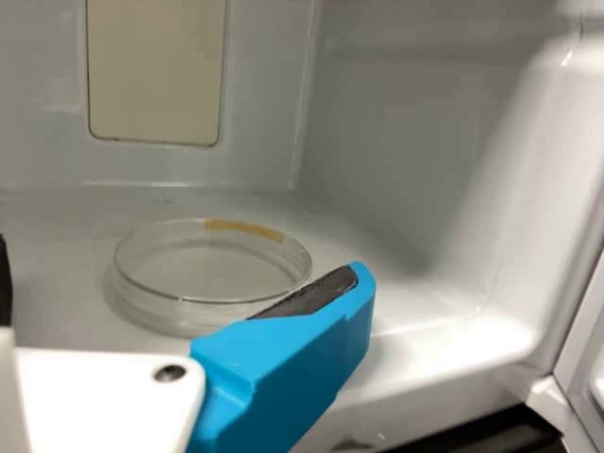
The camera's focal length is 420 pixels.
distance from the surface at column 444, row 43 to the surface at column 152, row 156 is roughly 21.7 centimetres
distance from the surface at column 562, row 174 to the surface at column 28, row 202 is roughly 30.3 centimetres
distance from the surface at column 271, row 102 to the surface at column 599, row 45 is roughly 22.2 centimetres
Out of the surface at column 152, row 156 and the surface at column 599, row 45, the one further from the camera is the surface at column 152, row 156.
